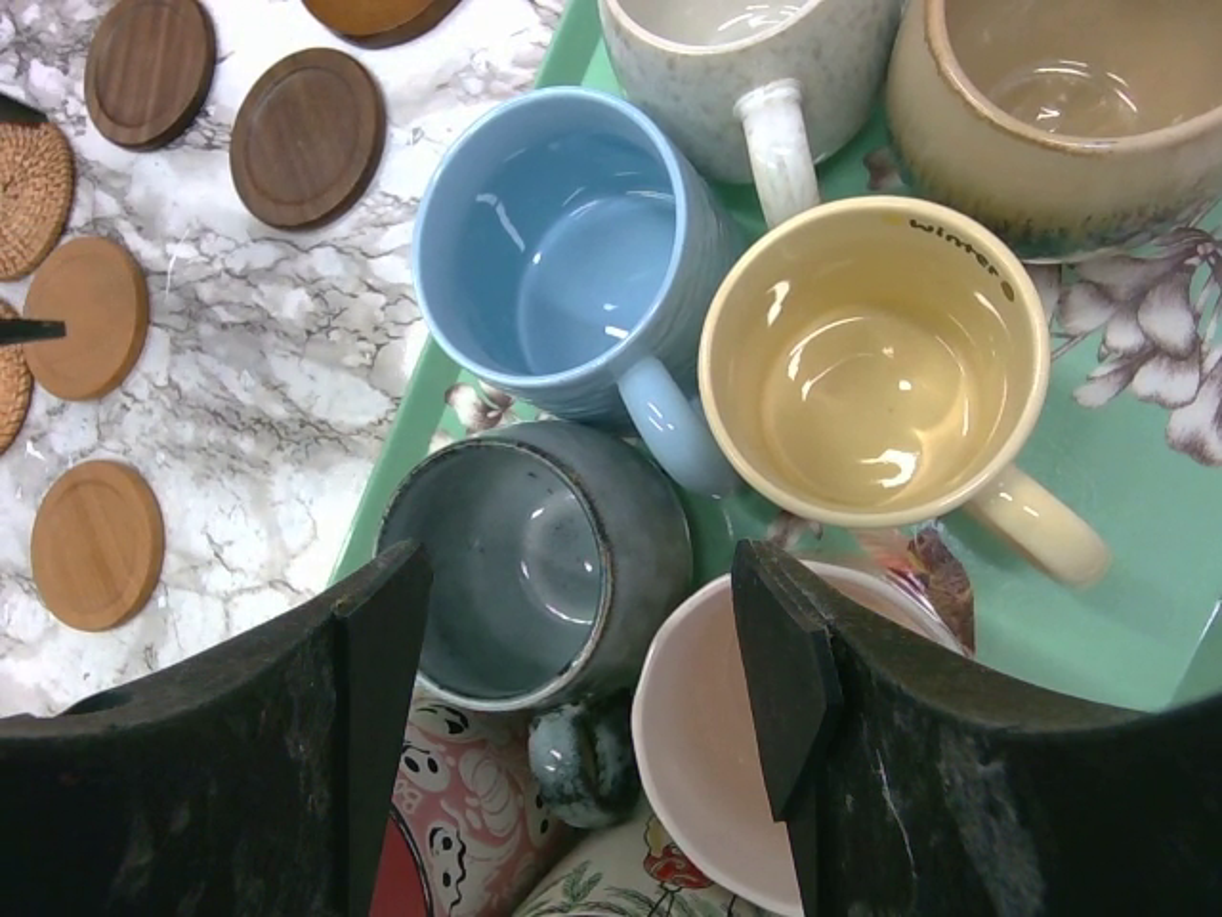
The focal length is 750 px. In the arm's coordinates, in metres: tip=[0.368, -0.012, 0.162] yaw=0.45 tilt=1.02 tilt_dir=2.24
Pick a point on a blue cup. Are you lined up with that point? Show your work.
Blue cup: at (575, 253)
Spot straight below the gripper: (694, 547)
Error right in the picture ≈ -0.052 m
Error up in the picture ≈ 0.117 m
Picture right, in the arm's axes = (cos(yaw), sin(yaw)) = (cos(0.45), sin(0.45)) = (0.900, 0.435)
Picture up, in the arm's axes = (-sin(yaw), cos(yaw)) = (-0.435, 0.900)
Move = error right · picture right + error up · picture up = -0.052 · (0.900, 0.435) + 0.117 · (-0.435, 0.900) = (-0.098, 0.083) m
Goal = tip + move = (0.368, -0.012) + (-0.098, 0.083) = (0.270, 0.071) m
Length of the move = √((-0.098)² + 0.083²) = 0.128 m
Lined up (within 0.02 m)? 0.128 ≥ 0.02, so no
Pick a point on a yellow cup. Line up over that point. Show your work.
Yellow cup: at (875, 358)
Spot straight below the gripper: (694, 547)
Error right in the picture ≈ 0.059 m
Error up in the picture ≈ 0.066 m
Picture right, in the arm's axes = (cos(yaw), sin(yaw)) = (cos(0.45), sin(0.45)) = (0.900, 0.435)
Picture up, in the arm's axes = (-sin(yaw), cos(yaw)) = (-0.435, 0.900)
Move = error right · picture right + error up · picture up = 0.059 · (0.900, 0.435) + 0.066 · (-0.435, 0.900) = (0.024, 0.085) m
Goal = tip + move = (0.368, -0.012) + (0.024, 0.085) = (0.392, 0.073) m
Length of the move = √(0.024² + 0.085²) = 0.088 m
Lined up before the move (within 0.02 m)? 0.088 ≥ 0.02, so no
